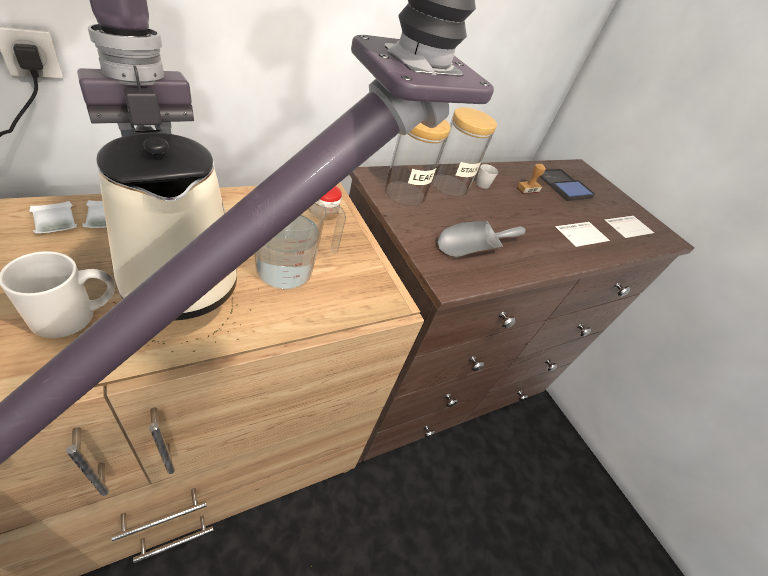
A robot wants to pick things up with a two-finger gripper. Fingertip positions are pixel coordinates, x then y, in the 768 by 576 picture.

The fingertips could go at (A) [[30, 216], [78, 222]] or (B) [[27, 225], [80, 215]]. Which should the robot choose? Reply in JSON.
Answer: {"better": "B", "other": "slips"}

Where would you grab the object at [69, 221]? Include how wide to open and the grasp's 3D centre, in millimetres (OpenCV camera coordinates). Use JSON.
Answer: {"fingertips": [[28, 224], [79, 215]], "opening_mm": 73, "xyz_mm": [-575, -119, 711]}

